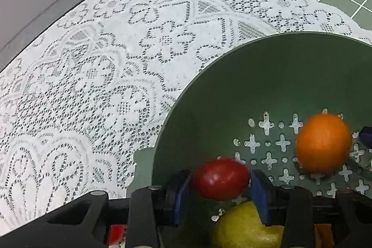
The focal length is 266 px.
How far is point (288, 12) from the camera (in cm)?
30.2
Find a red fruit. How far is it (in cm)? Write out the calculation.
Pixel: (220, 178)
Edges: (221, 158), (221, 201)
Apparent size = 201 − 158 = 43 px
Real size ≈ 2.5 cm
Distance from the camera = focal length × real size / apparent size = 266 × 2.5 / 43 = 15.5 cm
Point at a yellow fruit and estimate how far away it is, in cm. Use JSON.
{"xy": [242, 227], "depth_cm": 13.8}
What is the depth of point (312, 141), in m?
0.178
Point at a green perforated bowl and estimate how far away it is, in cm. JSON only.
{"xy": [290, 68], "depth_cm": 19.4}
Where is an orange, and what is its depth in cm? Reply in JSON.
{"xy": [324, 143], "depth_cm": 17.3}
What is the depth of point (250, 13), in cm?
30.5
